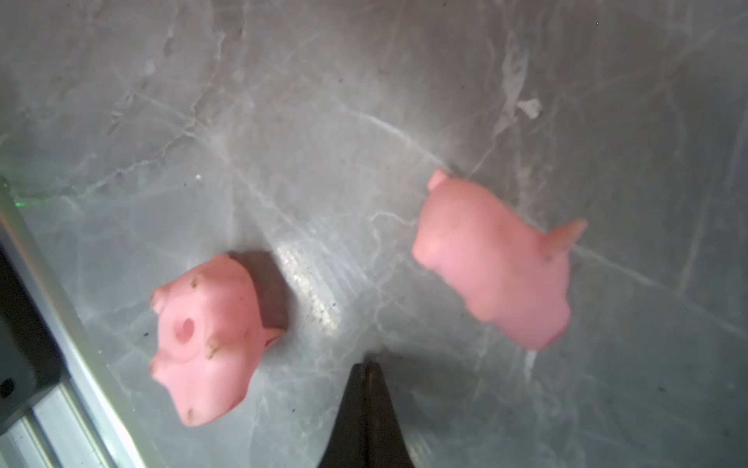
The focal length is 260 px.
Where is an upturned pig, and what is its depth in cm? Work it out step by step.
Position in the image: (207, 336)
Edge pixels: (176, 278), (248, 388)
Size in the image = √((248 − 176)² + (388 − 278)²) = 131 px
Actual size ≈ 4.0 cm
Depth = focal length × actual size / size in the image = 260 × 4.0 / 131 = 7.9 cm
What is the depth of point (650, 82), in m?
0.082
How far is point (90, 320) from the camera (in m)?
0.119
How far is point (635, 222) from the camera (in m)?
0.083
